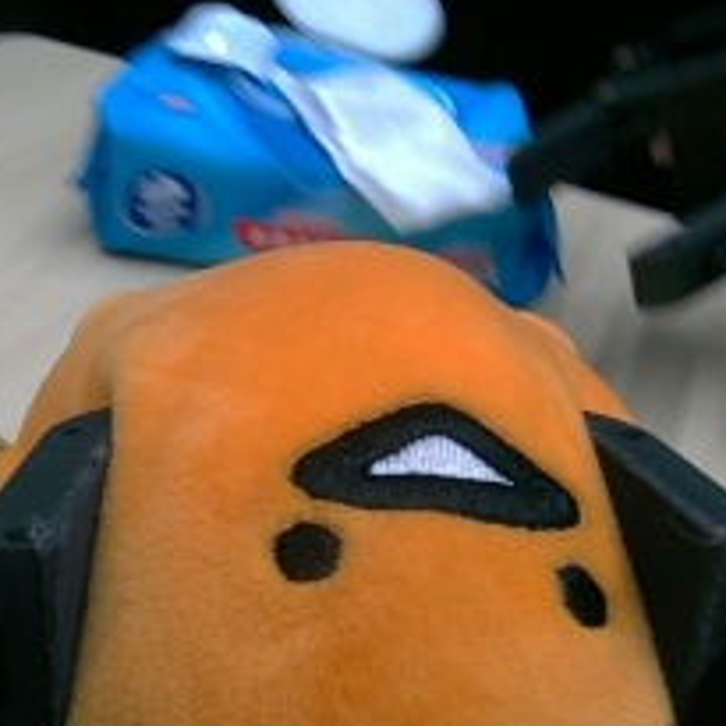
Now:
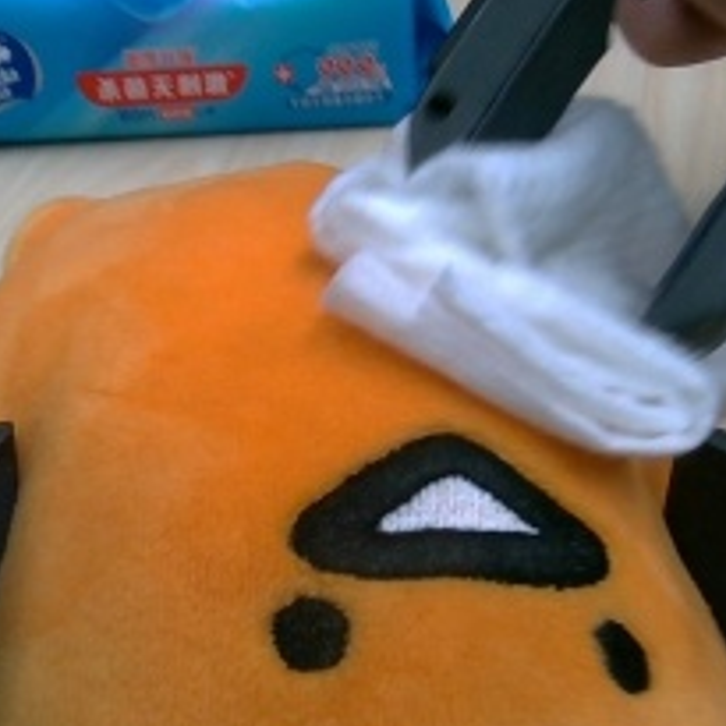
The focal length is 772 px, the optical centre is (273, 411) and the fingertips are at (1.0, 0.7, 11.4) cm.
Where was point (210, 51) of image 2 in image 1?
[352, 225]
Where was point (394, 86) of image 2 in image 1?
[501, 283]
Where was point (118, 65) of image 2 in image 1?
[271, 219]
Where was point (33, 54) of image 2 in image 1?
[204, 197]
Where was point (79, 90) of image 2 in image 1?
[234, 231]
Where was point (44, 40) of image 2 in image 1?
[216, 189]
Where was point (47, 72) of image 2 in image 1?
[214, 214]
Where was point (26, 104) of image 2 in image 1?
[188, 234]
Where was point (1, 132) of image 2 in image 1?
[160, 251]
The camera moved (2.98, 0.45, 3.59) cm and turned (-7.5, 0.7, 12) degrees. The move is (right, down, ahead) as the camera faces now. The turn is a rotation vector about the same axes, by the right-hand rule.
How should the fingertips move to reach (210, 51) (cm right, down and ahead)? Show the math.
Same point in image 1: (352, 225)
Lens distortion: small
Corrected for the turn = (352, 225) rotated by (7.5, -0.7, -12) degrees = (293, 103)
Parallax in x = 293 − 210 = 83 px
Pixels from centre = 293 − 273 = 20 px
Depth = (focal length × move right − pixels from centre × move ahead) / parallax = (772 × 2.98 − 20 × 3.59) / 83 = (2300.56 − 71.8) / 83 = 2228.76 / 83 = 26.9 cm
Right of the camera = (x − centre x) × depth / focal length = (210 − 273) × 26.9 / 772 = -2.2 cm
Down from the camera = (y − centre y) × depth / focal length = (51 − 411) × 26.9 / 772 = -12.5 cm
Offset = (right, down, depth) − fingertips = (-2.2, -12.5, 26.9) − (1.0, 0.7, 11.4) = (-3.2, -13.2, 15.5) cm
Between the fingers? no
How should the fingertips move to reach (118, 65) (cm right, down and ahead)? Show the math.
Same point in image 1: (271, 219)
Lens distortion: small
Corrected for the turn = (271, 219) rotated by (7.5, -0.7, -12) degrees = (209, 114)
Parallax in x = 209 − 118 = 91 px
Pixels from centre = 209 − 273 = -64 px
Depth = (focal length × move right − pixels from centre × move ahead) / parallax = (772 × 2.98 − (-64) × 3.59) / 91 = (2300.56 − (-229.76)) / 91 = 2530.32 / 91 = 27.8 cm
Right of the camera = (x − centre x) × depth / focal length = (118 − 273) × 27.8 / 772 = -5.6 cm
Down from the camera = (y − centre y) × depth / focal length = (65 − 411) × 27.8 / 772 = -12.5 cm
Offset = (right, down, depth) − fingertips = (-5.6, -12.5, 27.8) − (1.0, 0.7, 11.4) = (-6.6, -13.2, 16.4) cm
Between the fingers? no
